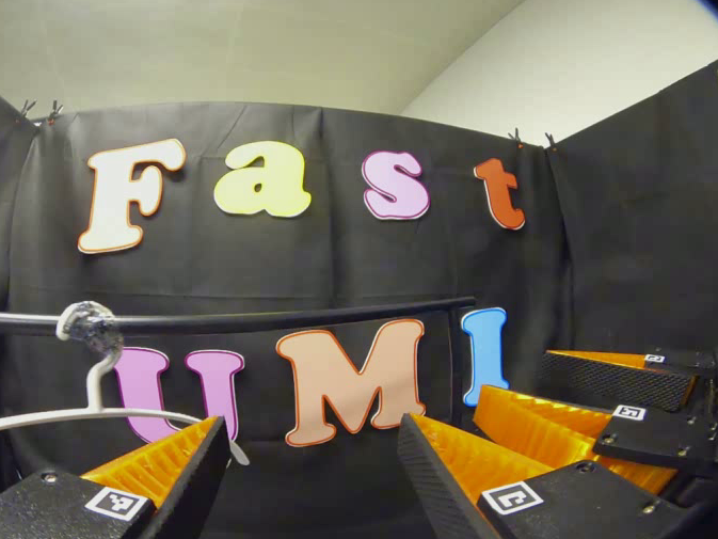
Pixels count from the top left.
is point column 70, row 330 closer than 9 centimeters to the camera No.
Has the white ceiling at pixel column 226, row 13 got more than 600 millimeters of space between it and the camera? Yes.
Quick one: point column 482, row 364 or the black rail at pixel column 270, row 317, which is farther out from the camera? Point column 482, row 364.
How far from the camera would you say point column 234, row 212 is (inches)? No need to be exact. Around 28 inches.
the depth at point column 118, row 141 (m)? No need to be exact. Around 0.67 meters.
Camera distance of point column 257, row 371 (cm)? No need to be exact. Around 64 centimeters.
